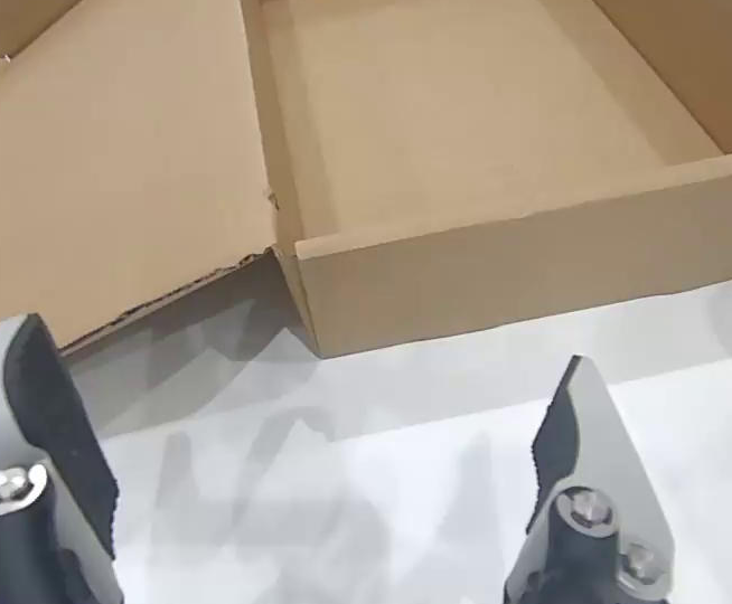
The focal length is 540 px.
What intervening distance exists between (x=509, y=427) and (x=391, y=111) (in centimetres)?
18.3

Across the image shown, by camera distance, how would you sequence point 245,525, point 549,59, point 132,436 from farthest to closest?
point 549,59 > point 132,436 > point 245,525

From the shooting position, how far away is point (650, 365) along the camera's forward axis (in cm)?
21.0

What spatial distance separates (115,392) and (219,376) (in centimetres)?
4.7

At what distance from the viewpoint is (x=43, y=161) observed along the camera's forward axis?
26.9cm

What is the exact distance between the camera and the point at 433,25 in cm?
34.1

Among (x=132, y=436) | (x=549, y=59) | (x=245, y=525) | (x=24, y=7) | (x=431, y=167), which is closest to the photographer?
(x=245, y=525)

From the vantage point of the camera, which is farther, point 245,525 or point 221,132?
point 221,132

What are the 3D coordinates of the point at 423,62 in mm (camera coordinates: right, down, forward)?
(32, -138, 321)

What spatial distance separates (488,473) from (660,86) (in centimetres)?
22.6

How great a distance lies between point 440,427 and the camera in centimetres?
20.0

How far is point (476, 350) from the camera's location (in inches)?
8.63

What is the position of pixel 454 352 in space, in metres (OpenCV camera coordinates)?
(0.035, 0.020, 0.219)

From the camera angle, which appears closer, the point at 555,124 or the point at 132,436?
the point at 132,436

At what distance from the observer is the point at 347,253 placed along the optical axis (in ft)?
0.55

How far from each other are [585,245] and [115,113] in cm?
21.9

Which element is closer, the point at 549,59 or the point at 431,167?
the point at 431,167

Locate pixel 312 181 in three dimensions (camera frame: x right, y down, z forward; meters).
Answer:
(-0.027, -0.061, 0.272)

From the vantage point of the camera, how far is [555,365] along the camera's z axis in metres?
0.21

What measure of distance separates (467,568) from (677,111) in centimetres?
24.2

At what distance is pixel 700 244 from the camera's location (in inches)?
8.16

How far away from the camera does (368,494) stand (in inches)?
7.36

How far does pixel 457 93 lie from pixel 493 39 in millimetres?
53
